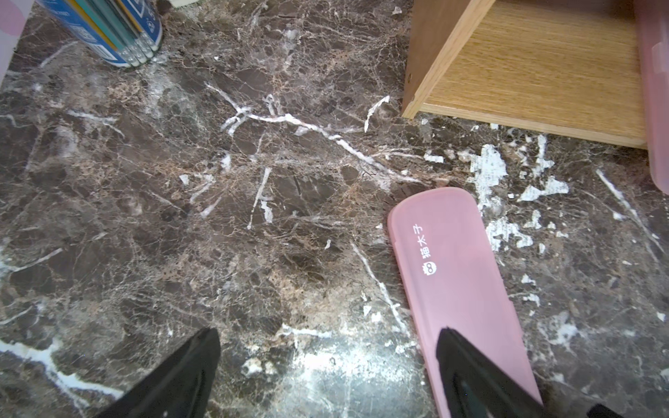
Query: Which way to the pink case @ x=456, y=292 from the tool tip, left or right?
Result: Right!
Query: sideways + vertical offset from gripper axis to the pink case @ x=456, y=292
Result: Right by 104 millimeters; down by 53 millimeters.
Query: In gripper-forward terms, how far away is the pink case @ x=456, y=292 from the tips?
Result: About 76 millimeters.
